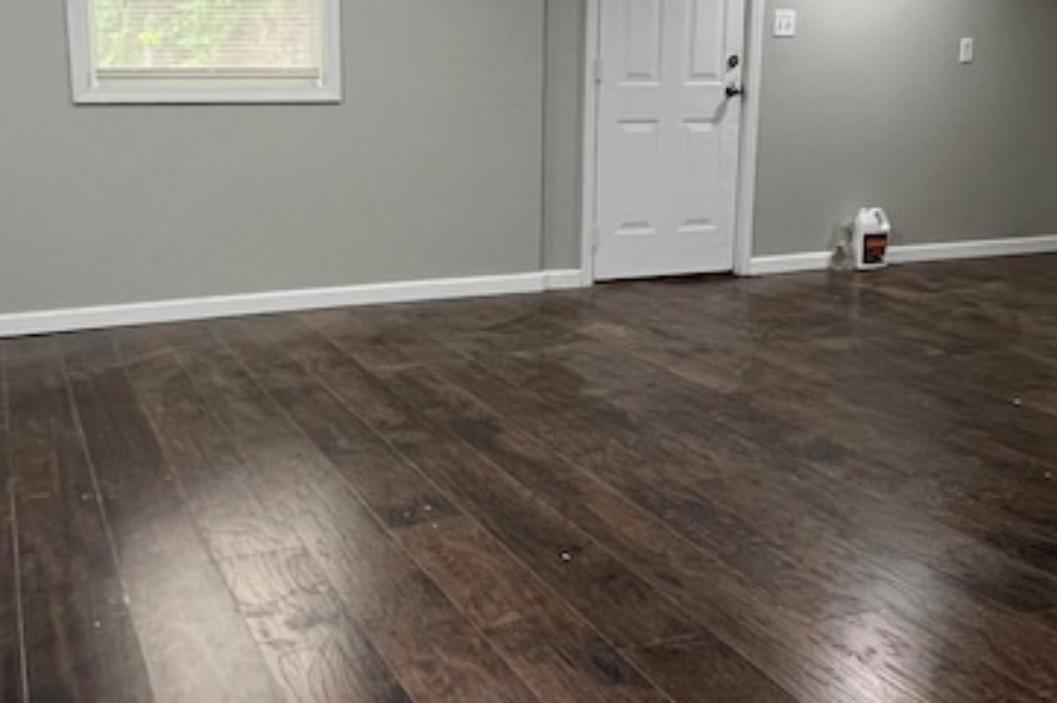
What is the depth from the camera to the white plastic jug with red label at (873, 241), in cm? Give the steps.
Edge pixels: (870, 207), (870, 268)
Actual span across the view ≈ 32.8 cm
Span in pixels = 268 - 207 = 61 px
Focal length ≈ 1120 px
Depth = focal length × actual span / span in pixels = 1120 × 32.8 / 61 = 602.2 cm
